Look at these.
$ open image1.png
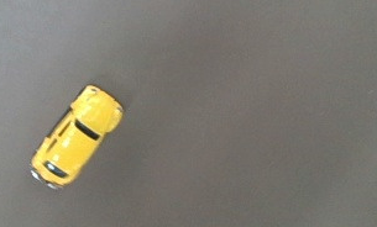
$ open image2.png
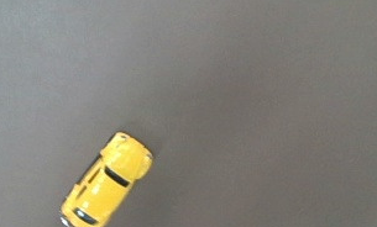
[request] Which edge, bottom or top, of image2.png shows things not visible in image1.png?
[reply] top
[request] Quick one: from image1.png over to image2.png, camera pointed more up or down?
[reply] up
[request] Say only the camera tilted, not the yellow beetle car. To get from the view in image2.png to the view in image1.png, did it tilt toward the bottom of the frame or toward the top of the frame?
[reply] toward the bottom of the frame
